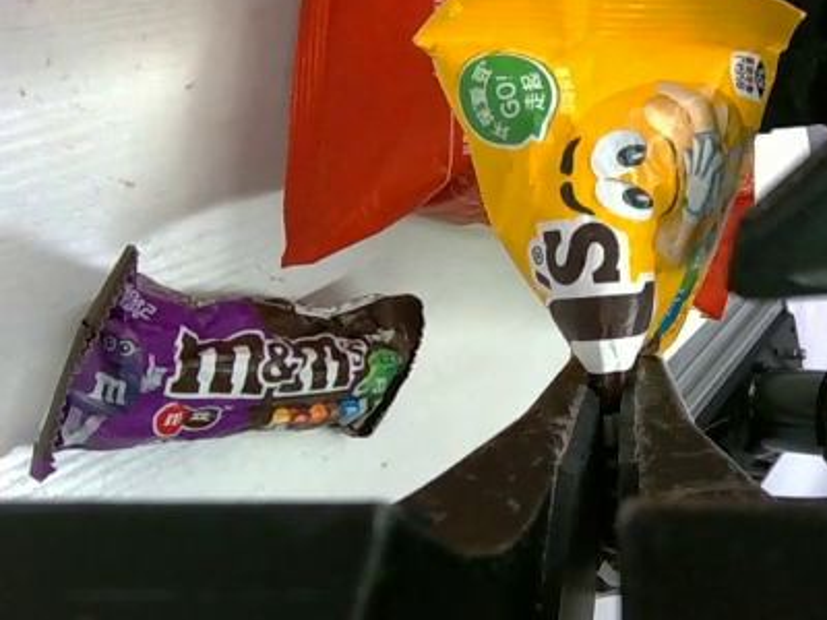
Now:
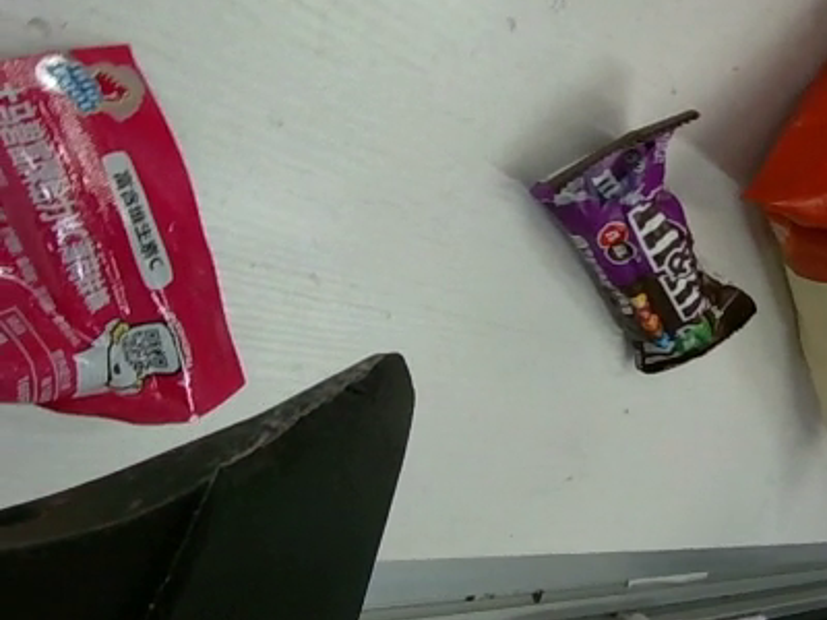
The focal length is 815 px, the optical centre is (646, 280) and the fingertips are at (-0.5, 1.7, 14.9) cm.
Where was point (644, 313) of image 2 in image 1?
[298, 417]
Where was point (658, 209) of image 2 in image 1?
[199, 351]
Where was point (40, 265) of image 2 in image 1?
out of view
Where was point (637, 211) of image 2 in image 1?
[173, 382]
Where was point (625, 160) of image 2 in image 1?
[106, 350]
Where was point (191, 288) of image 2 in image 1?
out of view
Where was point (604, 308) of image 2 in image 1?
[264, 437]
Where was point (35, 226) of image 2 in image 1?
out of view
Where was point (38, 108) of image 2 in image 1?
out of view
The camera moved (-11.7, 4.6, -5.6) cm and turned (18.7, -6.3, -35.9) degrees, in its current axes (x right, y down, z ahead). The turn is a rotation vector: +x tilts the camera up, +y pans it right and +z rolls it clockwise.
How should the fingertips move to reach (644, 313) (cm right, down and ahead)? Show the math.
Same point in image 1: (298, 417)
Lens distortion: small
With the camera's turn undone = (298, 417) rotated by (-18.7, 6.3, 35.9) degrees = (281, 464)
Shift in x = 281 - 644 = -363 px
Pixels from centre = 281 - 646 = -365 px
Depth = (focal length * move right - pixels from centre * move ahead) / shift = (815 * (-11.7) - (-365) * (-5.6)) / (-363) = (-9535.5 - 2044) / (-363) = -11579.5 / (-363) = 31.9 cm
Right of the camera = (x - centre x) * depth / focal length = (644 - 646) * 31.9 / 815 = -0.1 cm
Down from the camera = (y - centre y) * depth / focal length = (313 - 280) * 31.9 / 815 = 1.3 cm
From the fingertips = (right, down, depth) - fingertips = (-0.1, 1.3, 31.9) - (-0.5, 1.7, 14.9) = (0.4, -0.4, 17.0) cm
Is that point where the fingertips would close? no
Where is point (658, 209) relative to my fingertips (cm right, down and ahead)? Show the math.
Same point in image 1: (199, 351)
Lens distortion: small
With the camera's turn undone = (199, 351) rotated by (-18.7, 6.3, 35.9) degrees = (257, 354)
Shift in x = 257 - 658 = -401 px
Pixels from centre = 257 - 646 = -389 px
Depth = (focal length * move right - pixels from centre * move ahead) / shift = (815 * (-11.7) - (-389) * (-5.6)) / (-401) = (-9535.5 - 2178.4) / (-401) = -11713.9 / (-401) = 29.2 cm
Right of the camera = (x - centre x) * depth / focal length = (658 - 646) * 29.2 / 815 = 0.4 cm
Down from the camera = (y - centre y) * depth / focal length = (209 - 280) * 29.2 / 815 = -2.5 cm
From the fingertips = (right, down, depth) - fingertips = (0.4, -2.5, 29.2) - (-0.5, 1.7, 14.9) = (0.9, -4.2, 14.3) cm
Is that point where the fingertips would close? no
